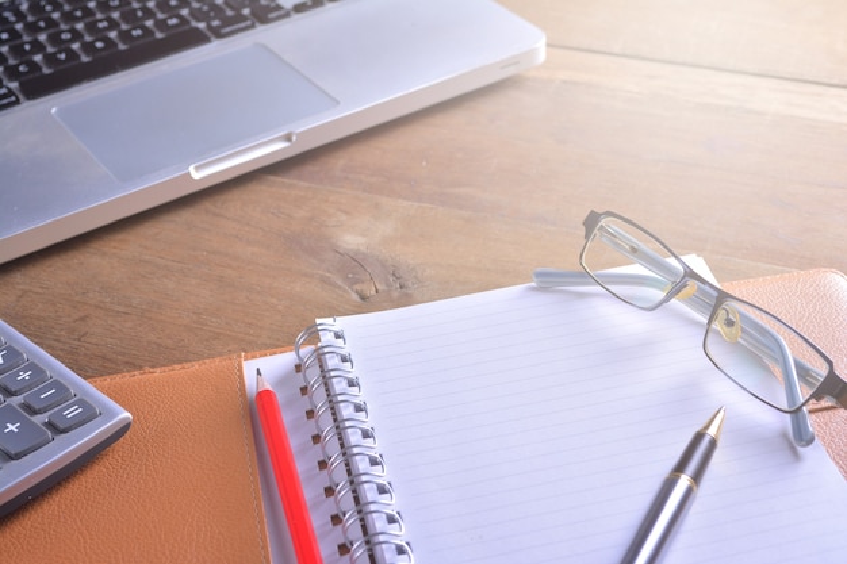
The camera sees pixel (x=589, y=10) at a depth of 30 in.
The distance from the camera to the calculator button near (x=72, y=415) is 20 in.
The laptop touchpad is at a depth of 26 in.
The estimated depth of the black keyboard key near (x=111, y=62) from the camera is 27 in.
